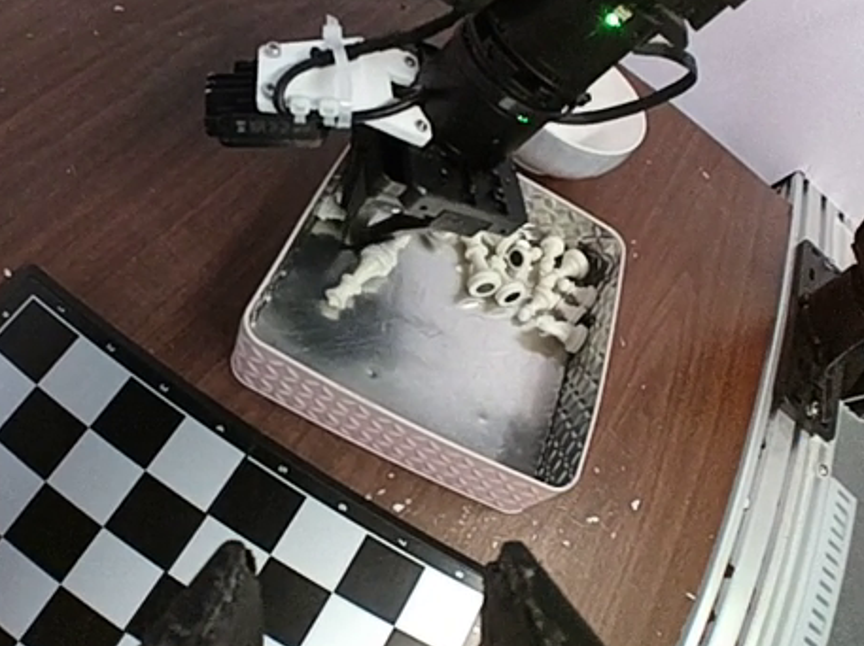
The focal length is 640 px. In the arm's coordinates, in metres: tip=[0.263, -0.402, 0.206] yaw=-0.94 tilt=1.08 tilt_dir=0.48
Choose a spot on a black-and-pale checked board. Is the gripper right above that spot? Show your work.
Black-and-pale checked board: pixel (57, 484)
Where the gripper would land: (255, 615)
Offset right in the image ≈ -0.090 m
Offset up in the image ≈ 0.042 m
Image right, in the arm's axes = (cos(yaw), sin(yaw)) = (cos(-0.94), sin(-0.94)) = (0.590, -0.808)
Image up, in the arm's axes = (-sin(yaw), cos(yaw)) = (0.808, 0.590)
Move = offset right * image right + offset up * image up = -0.090 * (0.590, -0.808) + 0.042 * (0.808, 0.590) = (-0.019, 0.098) m
Target = tip + move = (0.263, -0.402) + (-0.019, 0.098) = (0.244, -0.304) m
Distance to move = sqrt((-0.019)^2 + 0.098^2) = 0.100 m
Lined up (within 0.02 m)? 0.100 >= 0.02, so no
